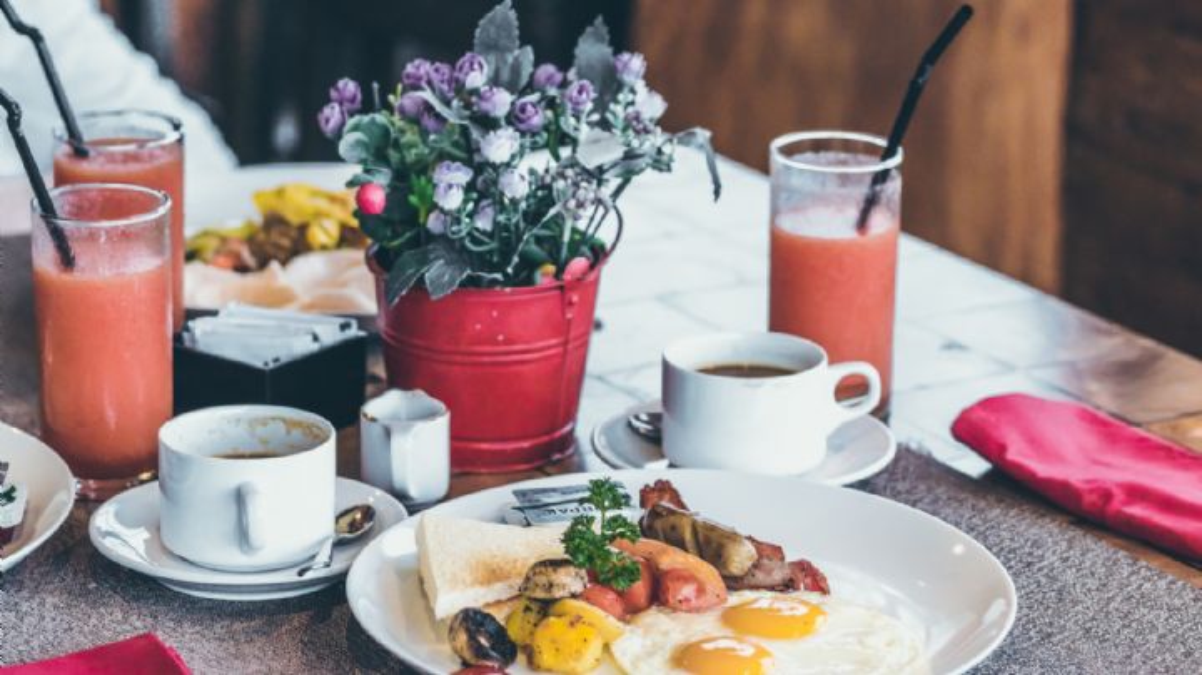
Prompt: In this image, is the white coffee cup at (755, 403) narrower than 0.16 m?
Response: Yes

Prompt: How much is the width of the red flower pot at (494, 365) in meters?
Response: Approximately 0.11 m.

Prompt: Work out how far the white saucer at (179, 575) is from the camera's viewpoint. I need it in meters.
Response: About 1.20 m.

